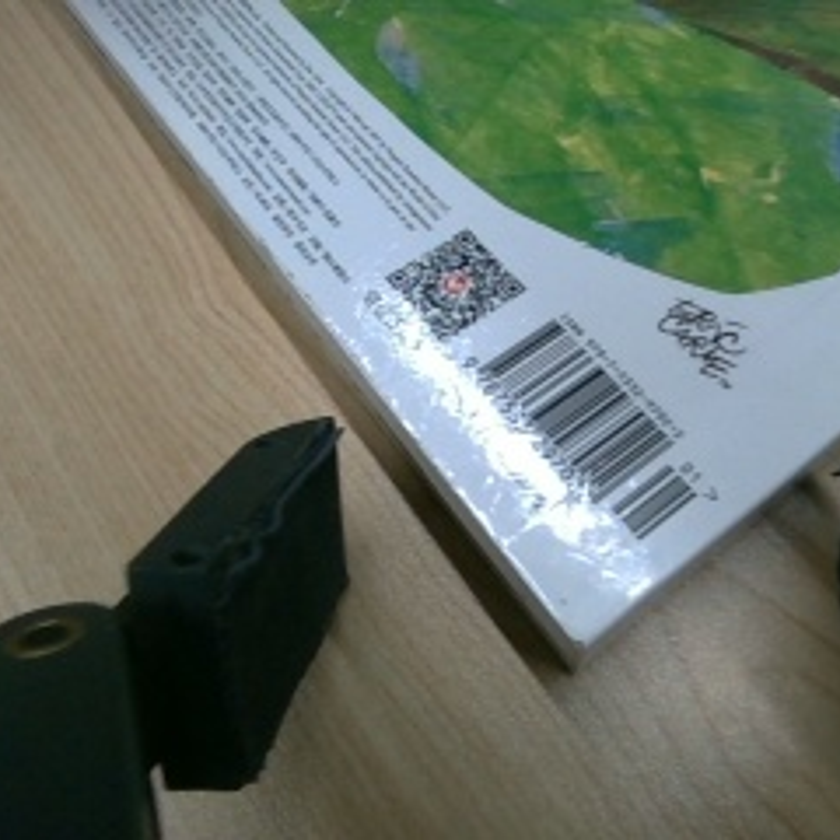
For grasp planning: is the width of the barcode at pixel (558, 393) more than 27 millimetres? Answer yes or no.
no
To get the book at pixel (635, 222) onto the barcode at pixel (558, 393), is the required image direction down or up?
down
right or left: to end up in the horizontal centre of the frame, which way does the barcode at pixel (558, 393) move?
left
